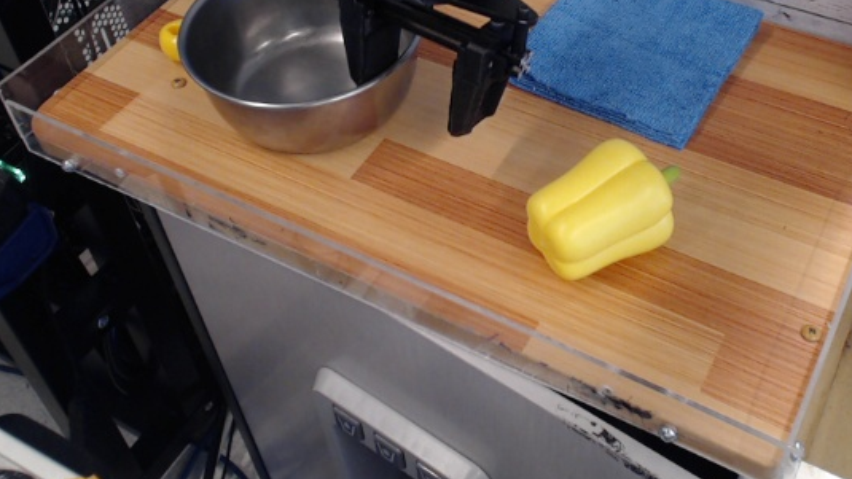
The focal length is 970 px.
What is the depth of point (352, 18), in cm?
43.1
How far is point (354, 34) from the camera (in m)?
0.435
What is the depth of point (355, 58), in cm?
44.2
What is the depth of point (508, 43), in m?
0.404
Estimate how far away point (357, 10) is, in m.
0.427
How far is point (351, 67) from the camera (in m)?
0.447
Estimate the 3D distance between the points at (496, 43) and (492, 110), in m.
0.047
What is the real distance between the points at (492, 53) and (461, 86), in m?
0.022
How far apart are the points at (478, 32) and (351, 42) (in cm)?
6.3
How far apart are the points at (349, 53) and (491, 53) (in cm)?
7.8
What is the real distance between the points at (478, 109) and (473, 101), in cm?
0.5
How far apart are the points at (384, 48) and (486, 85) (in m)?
0.070
